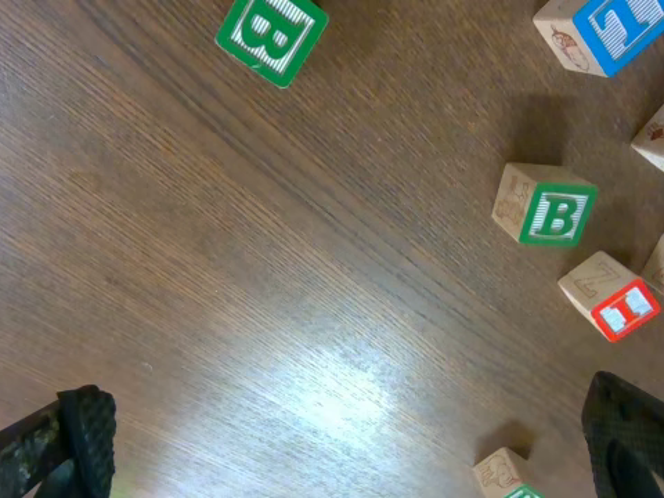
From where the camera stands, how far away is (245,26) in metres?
0.155

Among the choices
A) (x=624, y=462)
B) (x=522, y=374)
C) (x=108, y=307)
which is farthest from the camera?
(x=522, y=374)

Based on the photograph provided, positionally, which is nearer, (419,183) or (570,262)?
(419,183)

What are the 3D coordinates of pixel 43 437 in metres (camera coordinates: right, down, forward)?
(-0.046, 0.030, 0.072)

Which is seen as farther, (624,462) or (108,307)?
(108,307)

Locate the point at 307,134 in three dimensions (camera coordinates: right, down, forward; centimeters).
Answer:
(-1.1, -5.2, 20.4)

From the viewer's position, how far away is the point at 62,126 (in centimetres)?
19.3

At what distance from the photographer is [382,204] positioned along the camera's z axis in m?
0.223

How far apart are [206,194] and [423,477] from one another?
25.5cm

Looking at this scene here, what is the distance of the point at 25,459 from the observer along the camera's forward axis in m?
0.067

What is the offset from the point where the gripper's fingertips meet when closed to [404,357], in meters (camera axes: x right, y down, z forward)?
(0.044, 0.031, 0.175)

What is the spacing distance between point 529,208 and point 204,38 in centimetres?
15.5

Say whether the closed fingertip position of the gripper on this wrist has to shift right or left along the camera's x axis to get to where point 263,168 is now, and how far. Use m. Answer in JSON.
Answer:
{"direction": "left", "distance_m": 0.031}

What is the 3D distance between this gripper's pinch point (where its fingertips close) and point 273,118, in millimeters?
141

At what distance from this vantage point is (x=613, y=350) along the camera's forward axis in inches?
11.13

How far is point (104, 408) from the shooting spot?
0.283 ft

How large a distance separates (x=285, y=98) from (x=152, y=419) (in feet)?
0.683

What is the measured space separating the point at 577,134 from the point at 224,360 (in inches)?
8.68

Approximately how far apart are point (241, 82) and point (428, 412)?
229 millimetres

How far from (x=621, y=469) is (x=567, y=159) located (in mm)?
178

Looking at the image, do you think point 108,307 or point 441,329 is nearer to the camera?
point 108,307

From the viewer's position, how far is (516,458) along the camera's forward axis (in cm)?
31.4

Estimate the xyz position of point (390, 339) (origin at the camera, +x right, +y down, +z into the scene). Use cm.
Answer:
(3.4, 5.3, 26.2)

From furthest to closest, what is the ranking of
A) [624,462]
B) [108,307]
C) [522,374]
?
[522,374]
[108,307]
[624,462]

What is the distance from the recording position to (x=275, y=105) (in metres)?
0.197

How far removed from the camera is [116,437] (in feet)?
0.293

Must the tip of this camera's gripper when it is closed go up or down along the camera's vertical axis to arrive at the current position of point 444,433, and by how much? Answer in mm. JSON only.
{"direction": "down", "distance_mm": 92}
